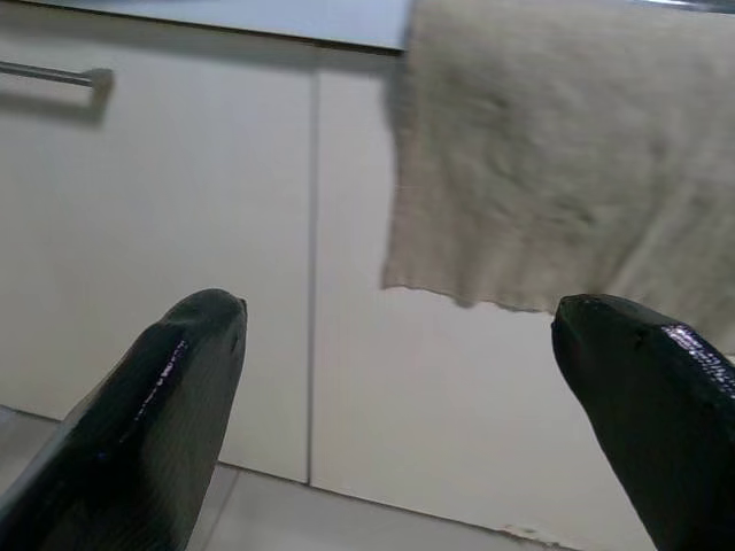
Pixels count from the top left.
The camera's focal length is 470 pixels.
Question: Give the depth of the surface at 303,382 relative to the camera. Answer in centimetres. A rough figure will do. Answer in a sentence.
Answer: The z-distance from the camera to the surface at 303,382 is 62 centimetres.

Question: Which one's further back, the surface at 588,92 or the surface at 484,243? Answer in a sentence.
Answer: As for the surface at 588,92 and the surface at 484,243, the farther away is the surface at 484,243.

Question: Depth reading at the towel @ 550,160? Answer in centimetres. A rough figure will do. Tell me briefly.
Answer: From the lens, the towel @ 550,160 is about 35 centimetres away.

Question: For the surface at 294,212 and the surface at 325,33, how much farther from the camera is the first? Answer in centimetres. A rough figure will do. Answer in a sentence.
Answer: The surface at 294,212 is more remote from the camera than the surface at 325,33 by 12 centimetres.

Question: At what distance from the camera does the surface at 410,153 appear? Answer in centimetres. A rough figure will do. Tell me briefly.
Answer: The camera depth at the surface at 410,153 is 38 centimetres.

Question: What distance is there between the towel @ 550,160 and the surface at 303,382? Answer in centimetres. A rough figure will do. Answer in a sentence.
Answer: The straight-line distance between the towel @ 550,160 and the surface at 303,382 is 42 centimetres.

